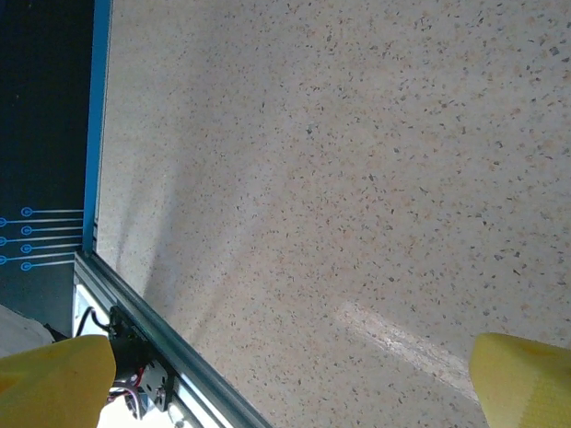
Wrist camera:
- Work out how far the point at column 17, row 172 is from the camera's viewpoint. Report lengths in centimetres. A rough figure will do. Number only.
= 63
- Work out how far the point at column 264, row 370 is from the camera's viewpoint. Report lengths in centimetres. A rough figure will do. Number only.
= 35
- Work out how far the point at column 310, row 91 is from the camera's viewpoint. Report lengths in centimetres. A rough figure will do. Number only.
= 30
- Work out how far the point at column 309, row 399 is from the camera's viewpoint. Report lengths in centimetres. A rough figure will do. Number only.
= 31
